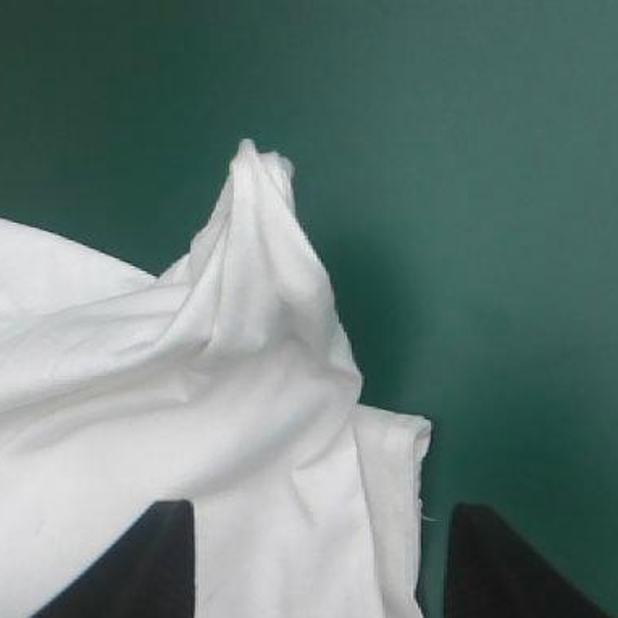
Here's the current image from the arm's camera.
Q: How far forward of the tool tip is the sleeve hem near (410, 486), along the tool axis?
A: Approx. 4.3 inches
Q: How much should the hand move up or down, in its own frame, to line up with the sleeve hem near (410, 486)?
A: 2.0 inches down
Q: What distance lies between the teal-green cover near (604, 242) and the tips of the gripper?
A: Approx. 6.2 inches
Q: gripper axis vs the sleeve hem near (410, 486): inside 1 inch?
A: No
